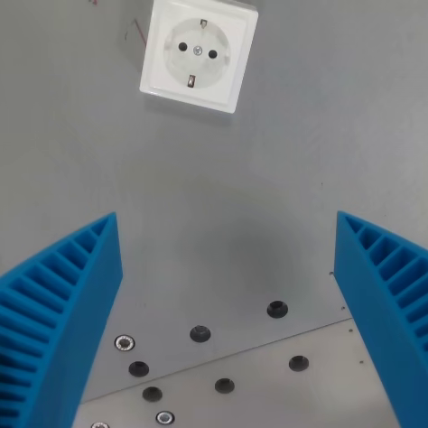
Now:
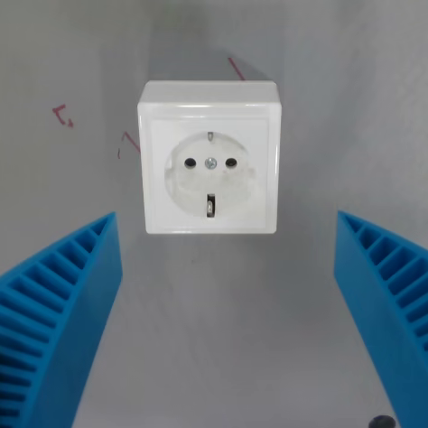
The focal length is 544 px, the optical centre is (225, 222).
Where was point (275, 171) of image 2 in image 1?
[244, 62]
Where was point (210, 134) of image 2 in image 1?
[204, 22]
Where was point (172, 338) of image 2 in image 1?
[134, 201]
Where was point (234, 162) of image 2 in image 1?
[215, 54]
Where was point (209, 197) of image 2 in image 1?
[191, 75]
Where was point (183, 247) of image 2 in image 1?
[159, 126]
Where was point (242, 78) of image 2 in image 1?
out of view
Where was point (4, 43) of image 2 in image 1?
out of view
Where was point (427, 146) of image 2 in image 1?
[354, 85]
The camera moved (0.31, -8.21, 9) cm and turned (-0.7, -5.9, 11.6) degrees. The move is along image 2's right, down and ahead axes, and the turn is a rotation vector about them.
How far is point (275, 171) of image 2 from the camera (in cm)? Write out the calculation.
In image 1: (244, 62)
Lens distortion: small
With the camera's turn undone = (244, 62) rotated by (0.7, 5.9, -11.6) degrees = (267, 48)
Disparity in y = 48 − 171 = -123 px
Pixels from centre = 48 − 222 = -174 px
Depth = (focal length × move down − pixels from centre × move ahead) / disparity = (544 × (-8.21) − (-174) × 9) / (-123) = (-4466.24 − (-1566)) / (-123) = -2900.24 / (-123) = 23.6 cm
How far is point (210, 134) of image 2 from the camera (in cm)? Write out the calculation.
In image 1: (204, 22)
Lens distortion: small
With the camera's turn undone = (204, 22) rotated by (0.7, 5.9, -11.6) degrees = (219, 18)
Disparity in y = 18 − 134 = -116 px
Pixels from centre = 18 − 222 = -204 px
Depth = (focal length × move down − pixels from centre × move ahead) / disparity = (544 × (-8.21) − (-204) × 9) / (-116) = (-4466.24 − (-1836)) / (-116) = -2630.24 / (-116) = 22.7 cm
